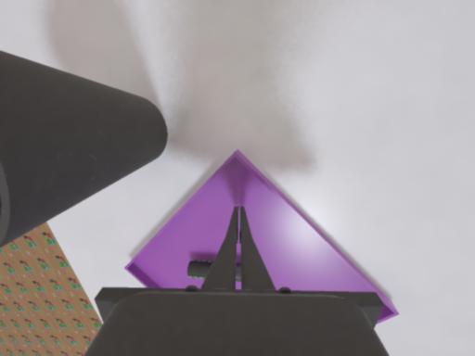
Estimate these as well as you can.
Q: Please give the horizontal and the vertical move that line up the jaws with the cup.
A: Left by 0.06 metres, then up by 0.06 metres.
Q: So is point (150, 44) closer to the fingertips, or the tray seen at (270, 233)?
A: The tray.
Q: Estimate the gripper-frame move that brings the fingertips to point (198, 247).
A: Left by 0.04 metres, then down by 0.04 metres, then forward by 0.01 metres.
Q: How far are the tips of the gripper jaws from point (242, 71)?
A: 0.10 metres.
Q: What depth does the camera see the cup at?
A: 0.07 metres.
